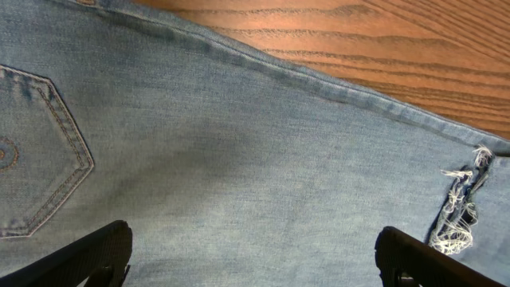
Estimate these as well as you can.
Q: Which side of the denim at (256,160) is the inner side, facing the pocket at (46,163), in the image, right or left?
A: left
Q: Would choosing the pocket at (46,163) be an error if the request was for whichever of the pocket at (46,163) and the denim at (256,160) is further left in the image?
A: no
